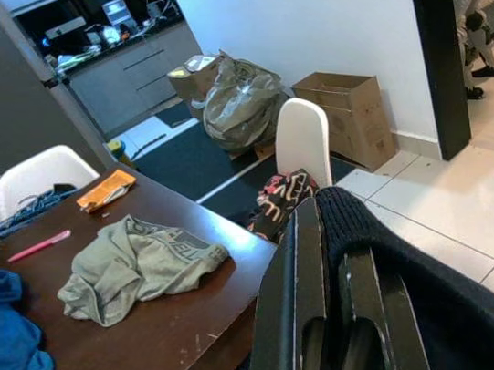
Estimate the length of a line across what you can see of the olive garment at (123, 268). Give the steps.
True span ≈ 20.7 cm
Opposite edges: (57, 298), (195, 236)
Span in the image = √((195 - 57)² + (298 - 236)²) = 151 px
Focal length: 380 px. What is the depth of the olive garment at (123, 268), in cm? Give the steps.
Distance from the camera = focal length × true span / span in the image = 380 × 20.7 / 151 = 52.1 cm
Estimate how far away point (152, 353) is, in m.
0.42
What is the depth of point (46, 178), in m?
1.24
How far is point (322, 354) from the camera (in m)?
0.06
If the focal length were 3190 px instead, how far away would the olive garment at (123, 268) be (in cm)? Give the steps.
Distance from the camera = focal length × true span / span in the image = 3190 × 20.7 / 151 = 437.3 cm
